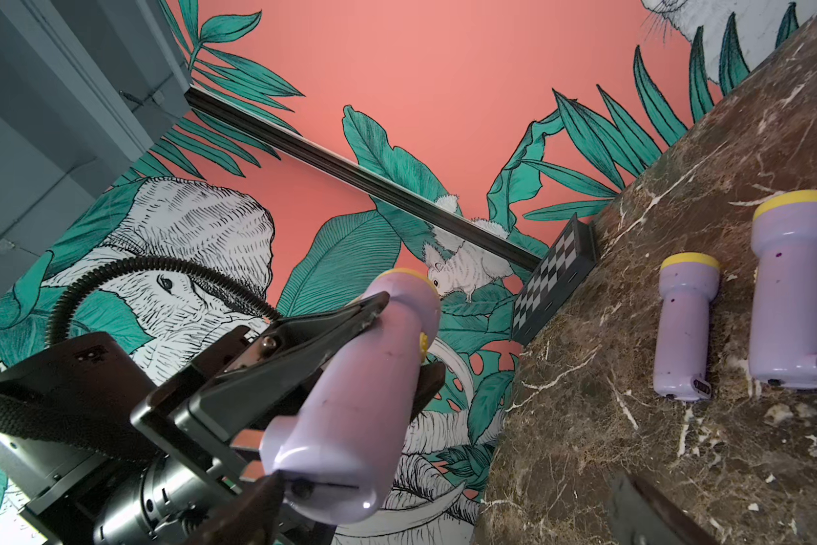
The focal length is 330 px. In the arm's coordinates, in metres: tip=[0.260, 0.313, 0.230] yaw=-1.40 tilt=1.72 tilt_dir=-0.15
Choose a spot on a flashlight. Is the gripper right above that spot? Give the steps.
Flashlight: at (347, 406)
Spot straight below the gripper: (448, 489)
Offset right in the image ≈ 0.004 m
Offset up in the image ≈ 0.009 m
Image right, in the arm's axes = (cos(yaw), sin(yaw)) = (cos(-1.40), sin(-1.40)) = (0.170, -0.985)
Image up, in the arm's axes = (-sin(yaw), cos(yaw)) = (0.985, 0.170)
Move = offset right × image right + offset up × image up = 0.004 × (0.170, -0.985) + 0.009 × (0.985, 0.170) = (0.010, -0.002) m
New position = tip + move = (0.260, 0.313) + (0.010, -0.002) = (0.270, 0.311) m
Length of the move = √(0.010² + (-0.002)²) = 0.010 m
Lined up (within 0.02 m)? 0.010 < 0.02, so yes
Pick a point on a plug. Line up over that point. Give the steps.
Plug: at (246, 446)
Spot straight below the gripper: (448, 489)
Offset right in the image ≈ -0.042 m
Offset up in the image ≈ 0.036 m
Image right, in the arm's axes = (cos(yaw), sin(yaw)) = (cos(-1.40), sin(-1.40)) = (0.170, -0.985)
Image up, in the arm's axes = (-sin(yaw), cos(yaw)) = (0.985, 0.170)
Move = offset right × image right + offset up × image up = -0.042 × (0.170, -0.985) + 0.036 × (0.985, 0.170) = (0.028, 0.047) m
New position = tip + move = (0.260, 0.313) + (0.028, 0.047) = (0.288, 0.360) m
Length of the move = √(0.028² + 0.047²) = 0.055 m
Lined up already (within 0.02 m)? 0.055 ≥ 0.02, so no
